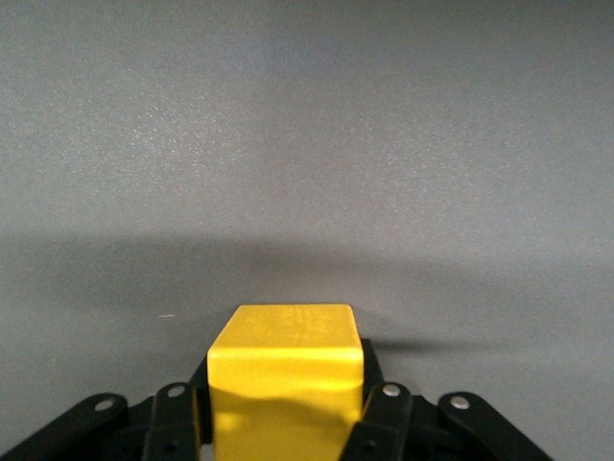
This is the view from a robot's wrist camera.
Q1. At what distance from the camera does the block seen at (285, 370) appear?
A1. The block seen at (285, 370) sits about 11.3 cm away.

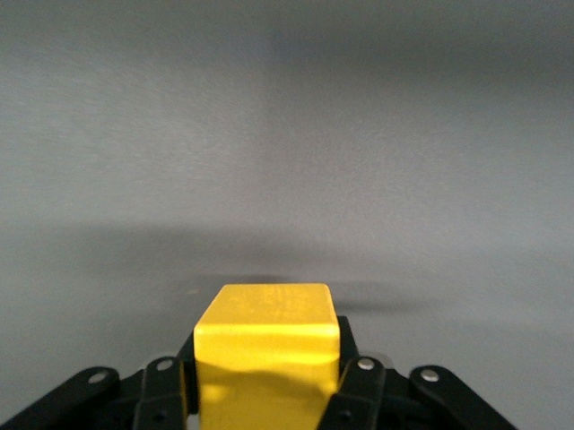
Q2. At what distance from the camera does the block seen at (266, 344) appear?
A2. The block seen at (266, 344) sits about 11.0 cm away.

